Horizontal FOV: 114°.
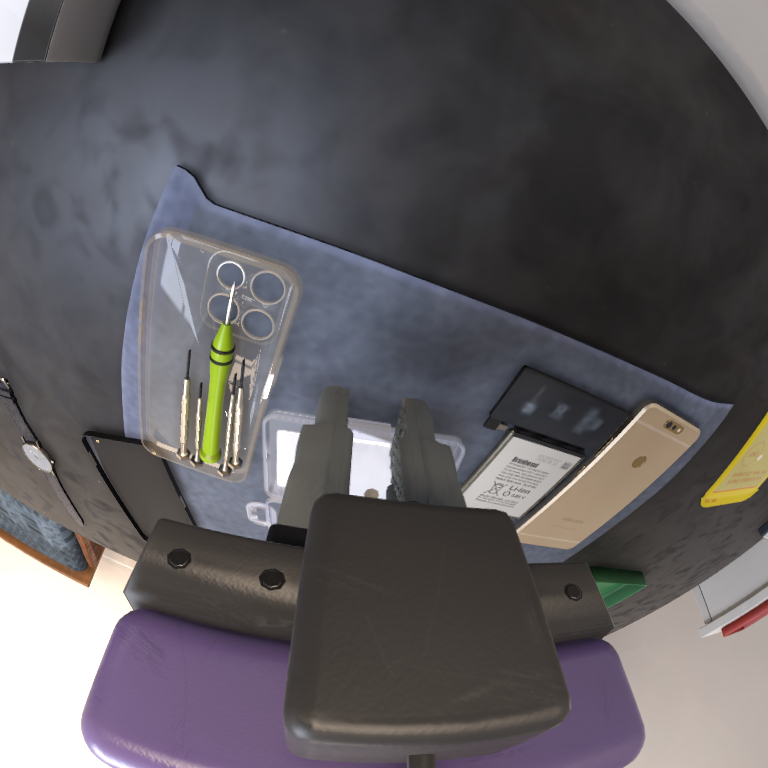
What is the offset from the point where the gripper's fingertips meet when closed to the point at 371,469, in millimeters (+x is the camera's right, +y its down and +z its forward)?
(-1, 27, 31)

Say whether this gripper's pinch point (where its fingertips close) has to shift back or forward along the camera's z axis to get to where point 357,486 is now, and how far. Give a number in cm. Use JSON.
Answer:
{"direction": "forward", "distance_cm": 3.9}

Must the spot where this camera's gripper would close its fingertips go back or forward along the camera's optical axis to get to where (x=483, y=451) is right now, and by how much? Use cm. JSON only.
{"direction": "forward", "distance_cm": 6.9}

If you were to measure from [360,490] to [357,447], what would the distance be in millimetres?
33

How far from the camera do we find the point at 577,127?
0.118m

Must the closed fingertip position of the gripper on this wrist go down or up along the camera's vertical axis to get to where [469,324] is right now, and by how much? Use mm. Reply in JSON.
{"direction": "up", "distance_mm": 43}

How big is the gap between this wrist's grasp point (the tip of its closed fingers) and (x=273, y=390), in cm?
6.9

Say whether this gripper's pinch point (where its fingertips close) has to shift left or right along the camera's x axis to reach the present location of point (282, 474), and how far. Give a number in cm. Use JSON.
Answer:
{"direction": "left", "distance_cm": 4.7}

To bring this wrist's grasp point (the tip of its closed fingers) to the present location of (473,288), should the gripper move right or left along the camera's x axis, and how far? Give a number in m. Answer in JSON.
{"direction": "right", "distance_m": 0.045}

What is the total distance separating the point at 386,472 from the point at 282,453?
5.2 cm

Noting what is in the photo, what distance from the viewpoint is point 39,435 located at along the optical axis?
0.775ft

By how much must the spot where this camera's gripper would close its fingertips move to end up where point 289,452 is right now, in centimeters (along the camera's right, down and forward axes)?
(-4.1, 1.8, 2.5)

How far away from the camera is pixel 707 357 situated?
0.183 metres

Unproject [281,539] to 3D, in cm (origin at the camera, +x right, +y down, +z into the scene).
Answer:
(-2.2, 3.4, 7.8)

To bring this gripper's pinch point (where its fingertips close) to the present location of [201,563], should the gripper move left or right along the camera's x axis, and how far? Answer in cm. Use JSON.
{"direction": "left", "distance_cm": 2.8}

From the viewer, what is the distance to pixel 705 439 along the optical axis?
22.4 cm

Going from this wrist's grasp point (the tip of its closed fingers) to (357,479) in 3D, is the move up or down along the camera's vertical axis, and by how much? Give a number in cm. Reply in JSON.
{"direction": "down", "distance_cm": 3.4}

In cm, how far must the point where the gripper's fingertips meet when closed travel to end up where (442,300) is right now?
6.1

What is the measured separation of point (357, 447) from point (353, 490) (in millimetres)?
33

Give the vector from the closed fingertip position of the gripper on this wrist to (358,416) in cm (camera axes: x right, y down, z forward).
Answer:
(-0.9, 0.2, 5.2)
